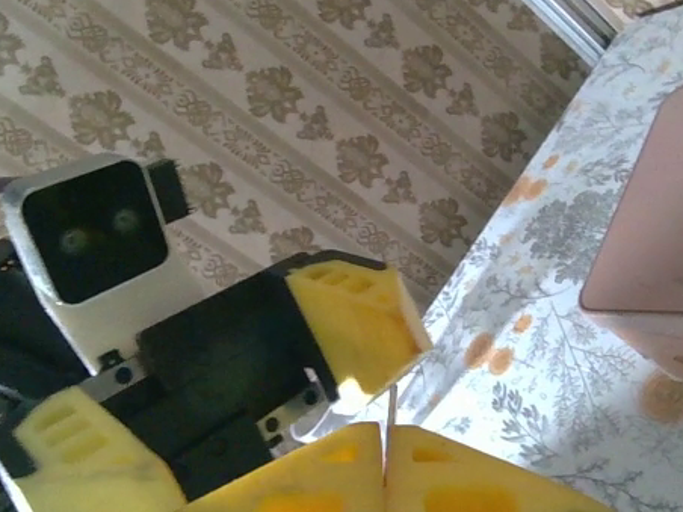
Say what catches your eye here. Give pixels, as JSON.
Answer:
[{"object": "key", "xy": [390, 397]}]

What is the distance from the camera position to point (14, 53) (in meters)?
0.645

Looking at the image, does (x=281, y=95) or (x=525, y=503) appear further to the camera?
(x=281, y=95)

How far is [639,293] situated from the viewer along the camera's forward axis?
12.19 inches

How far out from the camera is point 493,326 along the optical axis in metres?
0.568

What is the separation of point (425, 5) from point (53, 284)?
2.141 ft

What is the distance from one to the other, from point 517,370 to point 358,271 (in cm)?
33.6

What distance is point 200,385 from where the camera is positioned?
8.50 inches

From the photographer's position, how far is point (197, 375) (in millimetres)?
215

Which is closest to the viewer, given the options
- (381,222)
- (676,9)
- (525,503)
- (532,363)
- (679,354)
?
(525,503)

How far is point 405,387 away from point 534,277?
19.0 cm

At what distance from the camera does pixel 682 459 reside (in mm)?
329

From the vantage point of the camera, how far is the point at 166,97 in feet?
2.243

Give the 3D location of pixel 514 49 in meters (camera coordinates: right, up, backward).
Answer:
(0.230, 0.275, -0.758)

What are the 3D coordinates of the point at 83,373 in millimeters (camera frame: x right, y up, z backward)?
(-109, -50, -259)

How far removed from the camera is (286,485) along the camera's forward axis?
73 millimetres

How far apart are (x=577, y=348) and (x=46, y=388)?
36.6 cm

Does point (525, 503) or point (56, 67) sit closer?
point (525, 503)
